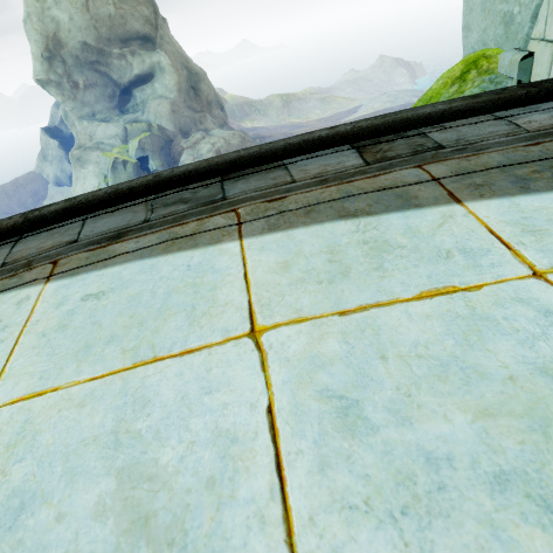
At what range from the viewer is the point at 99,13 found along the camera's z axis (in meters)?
33.7

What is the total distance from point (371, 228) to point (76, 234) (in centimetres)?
176

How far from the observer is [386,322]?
107cm

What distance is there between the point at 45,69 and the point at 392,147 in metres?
43.8

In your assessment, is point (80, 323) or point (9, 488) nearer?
point (9, 488)

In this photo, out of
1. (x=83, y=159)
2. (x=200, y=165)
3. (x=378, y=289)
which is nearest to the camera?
(x=378, y=289)

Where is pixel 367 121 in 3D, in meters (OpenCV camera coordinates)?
(0.63, -1.09, 2.71)

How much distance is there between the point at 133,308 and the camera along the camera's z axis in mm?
1397

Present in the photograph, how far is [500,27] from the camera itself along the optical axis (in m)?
4.37

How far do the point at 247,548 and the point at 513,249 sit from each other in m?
1.15

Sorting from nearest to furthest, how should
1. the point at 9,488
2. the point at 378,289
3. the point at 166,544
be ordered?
the point at 166,544 → the point at 9,488 → the point at 378,289

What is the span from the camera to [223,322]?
1215 mm

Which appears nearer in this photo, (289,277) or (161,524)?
(161,524)

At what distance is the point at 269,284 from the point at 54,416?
0.78m

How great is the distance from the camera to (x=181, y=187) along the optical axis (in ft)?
8.55

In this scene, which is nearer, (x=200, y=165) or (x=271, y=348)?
(x=271, y=348)

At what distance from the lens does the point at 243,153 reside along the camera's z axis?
2686mm

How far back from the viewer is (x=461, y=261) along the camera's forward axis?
1243 millimetres

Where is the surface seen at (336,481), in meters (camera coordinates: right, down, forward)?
(0.11, 0.40, 0.72)

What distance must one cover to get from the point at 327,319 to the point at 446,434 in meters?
0.45

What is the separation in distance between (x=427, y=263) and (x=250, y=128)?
6272 centimetres

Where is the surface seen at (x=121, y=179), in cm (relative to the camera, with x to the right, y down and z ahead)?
(-1288, -798, 3039)

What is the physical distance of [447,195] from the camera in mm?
1659
